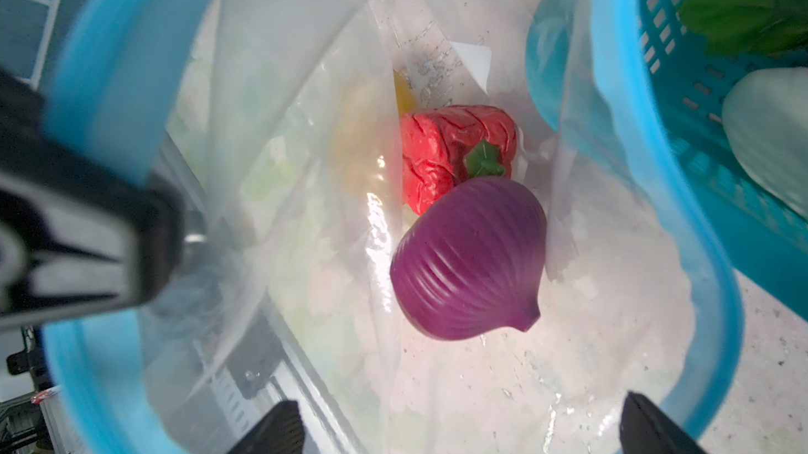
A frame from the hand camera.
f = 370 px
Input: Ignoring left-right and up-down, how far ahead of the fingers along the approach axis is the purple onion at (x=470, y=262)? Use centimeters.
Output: 5.3
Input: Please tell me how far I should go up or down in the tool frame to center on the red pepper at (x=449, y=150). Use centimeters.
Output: 2.4 up
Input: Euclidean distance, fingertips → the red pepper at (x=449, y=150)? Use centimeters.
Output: 12.3
